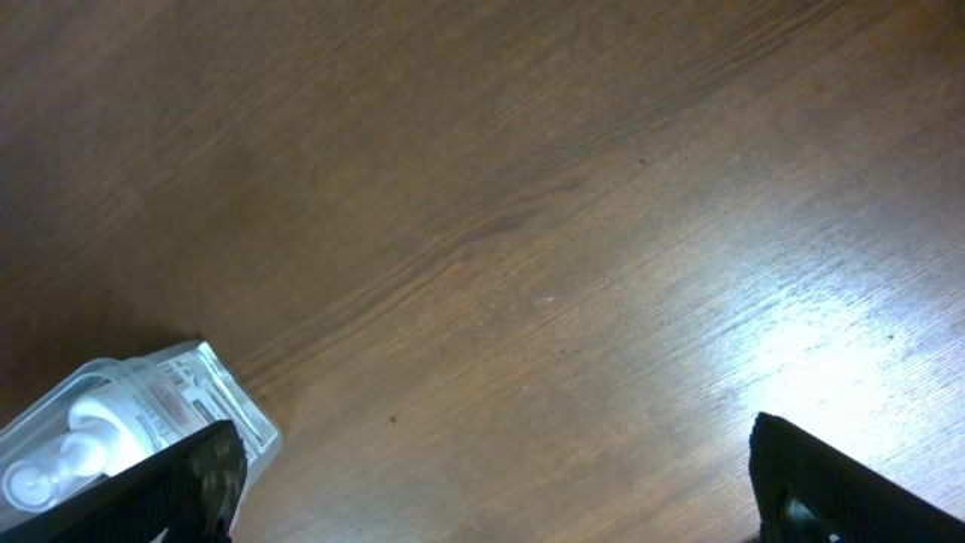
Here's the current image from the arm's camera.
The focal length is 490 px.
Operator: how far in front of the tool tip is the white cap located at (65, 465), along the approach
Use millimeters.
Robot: 130 mm.
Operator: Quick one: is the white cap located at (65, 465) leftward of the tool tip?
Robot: Yes.
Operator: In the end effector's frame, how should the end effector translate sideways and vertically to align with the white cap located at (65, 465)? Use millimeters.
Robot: 234 mm left; 143 mm down.
